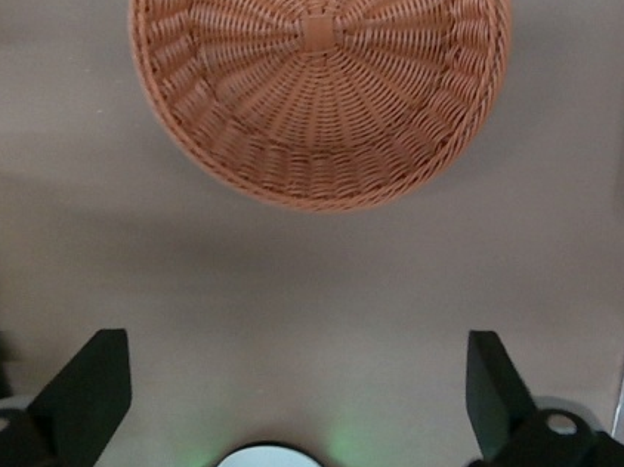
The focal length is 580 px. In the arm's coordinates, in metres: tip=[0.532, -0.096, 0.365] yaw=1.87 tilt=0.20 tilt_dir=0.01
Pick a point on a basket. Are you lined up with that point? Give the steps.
Basket: at (318, 16)
Spot straight below the gripper: (351, 73)
Gap right in the picture ≈ -0.026 m
Gap up in the picture ≈ 0.048 m
Picture right, in the arm's axes = (cos(yaw), sin(yaw)) = (cos(1.87), sin(1.87)) = (-0.295, 0.956)
Picture up, in the arm's axes = (-sin(yaw), cos(yaw)) = (-0.956, -0.295)
Move = gap right × picture right + gap up × picture up = -0.026 × (-0.295, 0.956) + 0.048 × (-0.956, -0.295) = (-0.038, -0.039) m
Goal = tip + move = (0.532, -0.096) + (-0.038, -0.039) = (0.494, -0.135) m
Distance to move = √((-0.038)² + (-0.039)²) = 0.054 m
Lined up (within 0.02 m)? 0.054 ≥ 0.02, so no
